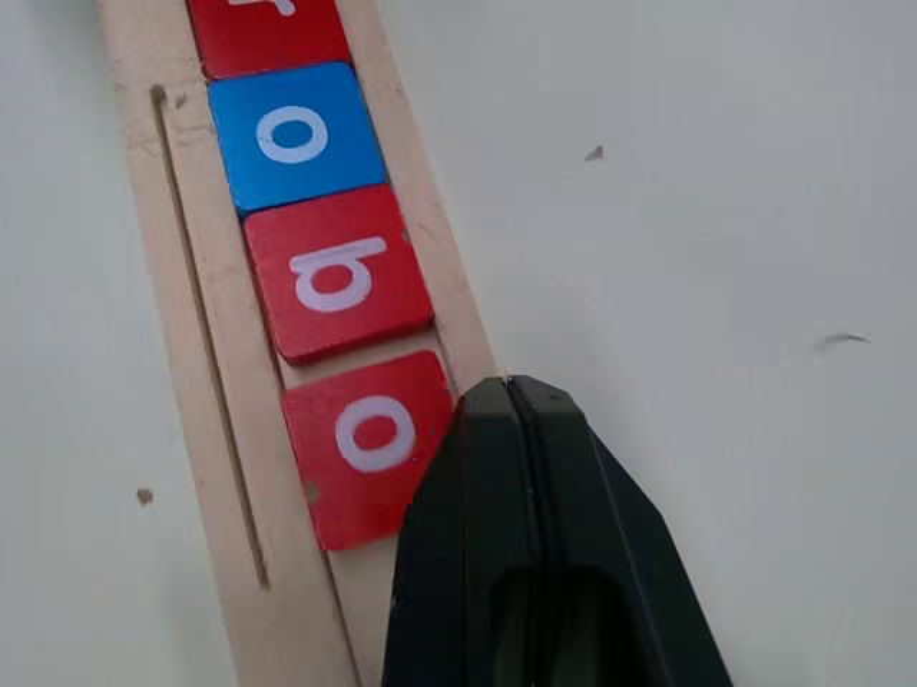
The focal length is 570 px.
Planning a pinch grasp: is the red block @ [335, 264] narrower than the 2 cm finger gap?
No
